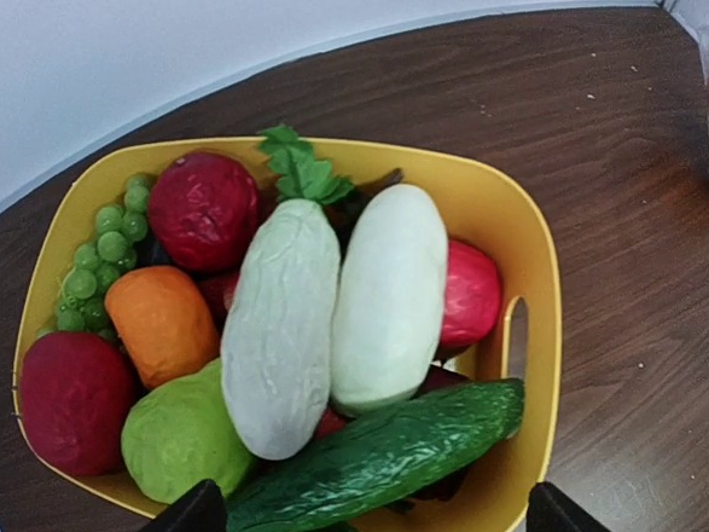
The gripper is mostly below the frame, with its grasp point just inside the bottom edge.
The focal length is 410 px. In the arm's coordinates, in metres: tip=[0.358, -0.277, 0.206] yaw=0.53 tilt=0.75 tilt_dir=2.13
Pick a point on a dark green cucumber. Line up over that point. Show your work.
Dark green cucumber: at (394, 451)
Where the gripper would land: (380, 476)
Gap right in the picture ≈ 0.007 m
Gap up in the picture ≈ 0.011 m
Picture right, in the arm's axes = (cos(yaw), sin(yaw)) = (cos(0.53), sin(0.53)) = (0.863, 0.506)
Picture up, in the arm's axes = (-sin(yaw), cos(yaw)) = (-0.506, 0.863)
Move = gap right * picture right + gap up * picture up = 0.007 * (0.863, 0.506) + 0.011 * (-0.506, 0.863) = (0.000, 0.013) m
Goal = tip + move = (0.358, -0.277) + (0.000, 0.013) = (0.358, -0.264) m
Distance to move = sqrt(0.000^2 + 0.013^2) = 0.013 m
Lined up to begin with (within 0.02 m)? 0.013 < 0.02, so yes
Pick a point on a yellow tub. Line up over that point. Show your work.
Yellow tub: at (486, 209)
Where the gripper would land: (380, 476)
Gap right in the picture ≈ 0.063 m
Gap up in the picture ≈ 0.145 m
Picture right, in the arm's axes = (cos(yaw), sin(yaw)) = (cos(0.53), sin(0.53)) = (0.863, 0.506)
Picture up, in the arm's axes = (-sin(yaw), cos(yaw)) = (-0.506, 0.863)
Move = gap right * picture right + gap up * picture up = 0.063 * (0.863, 0.506) + 0.145 * (-0.506, 0.863) = (-0.019, 0.157) m
Goal = tip + move = (0.358, -0.277) + (-0.019, 0.157) = (0.339, -0.120) m
Distance to move = sqrt((-0.019)^2 + 0.157^2) = 0.158 m
Lined up to begin with (within 0.02 m)? 0.158 >= 0.02, so no
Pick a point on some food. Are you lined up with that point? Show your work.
Food: at (77, 382)
Where the gripper would land: (380, 476)
Gap right in the picture ≈ -0.146 m
Gap up in the picture ≈ 0.032 m
Picture right, in the arm's axes = (cos(yaw), sin(yaw)) = (cos(0.53), sin(0.53)) = (0.863, 0.506)
Picture up, in the arm's axes = (-sin(yaw), cos(yaw)) = (-0.506, 0.863)
Move = gap right * picture right + gap up * picture up = -0.146 * (0.863, 0.506) + 0.032 * (-0.506, 0.863) = (-0.142, -0.046) m
Goal = tip + move = (0.358, -0.277) + (-0.142, -0.046) = (0.216, -0.323) m
Distance to move = sqrt((-0.142)^2 + (-0.046)^2) = 0.149 m
Lined up (within 0.02 m)? 0.149 >= 0.02, so no
